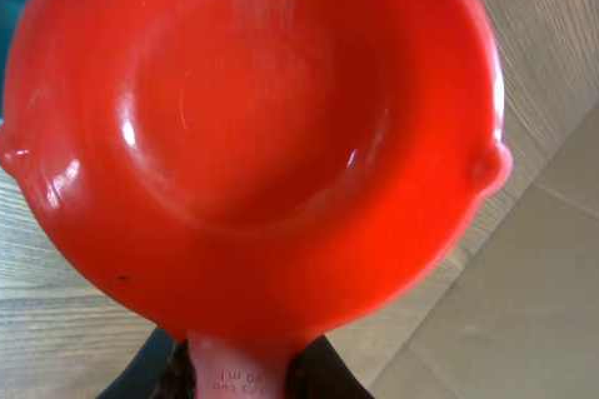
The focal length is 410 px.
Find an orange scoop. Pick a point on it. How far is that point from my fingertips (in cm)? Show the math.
Where the fingertips would meet: pixel (242, 318), depth ≈ 9.5 cm
Orange scoop: pixel (251, 153), depth ≈ 9.8 cm
Ahead = object depth - fingertip depth = 9.8 - 9.5 = 0.3 cm
Right of the fingertips ≈ 0.2 cm
Down from the fingertips ≈ -3.9 cm
Total distance = √(ahead² + right² + down²) = √(0.3² + 0.2² + (-3.9)²) = 3.9 cm
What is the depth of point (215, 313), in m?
0.08
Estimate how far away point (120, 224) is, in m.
0.09
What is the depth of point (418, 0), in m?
0.07
